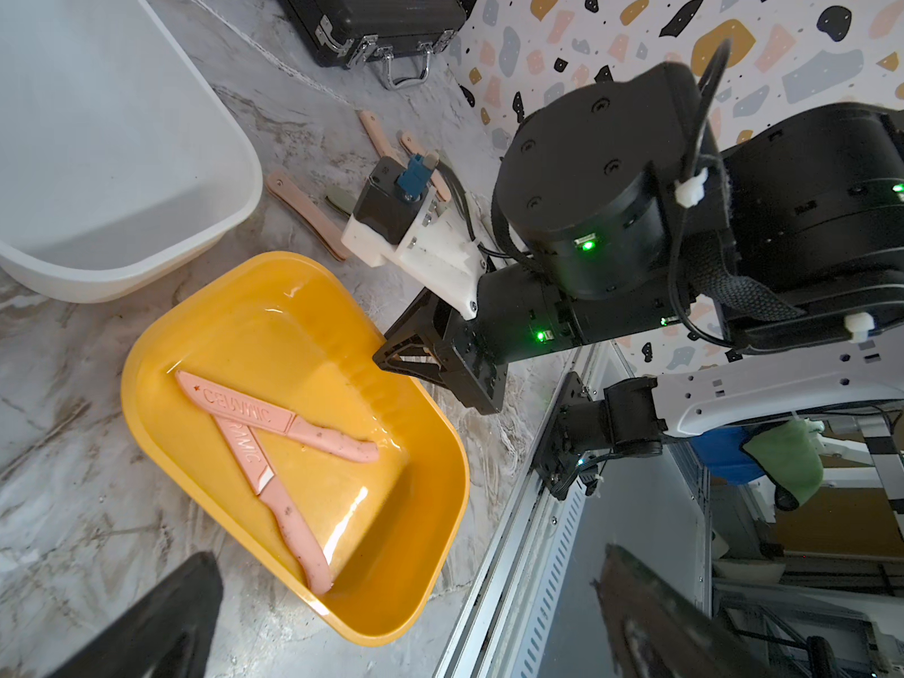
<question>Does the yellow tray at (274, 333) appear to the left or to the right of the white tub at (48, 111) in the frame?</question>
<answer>right</answer>
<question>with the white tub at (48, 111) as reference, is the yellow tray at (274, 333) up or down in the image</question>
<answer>down</answer>
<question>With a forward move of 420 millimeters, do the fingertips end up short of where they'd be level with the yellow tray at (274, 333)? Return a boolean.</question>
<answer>False</answer>
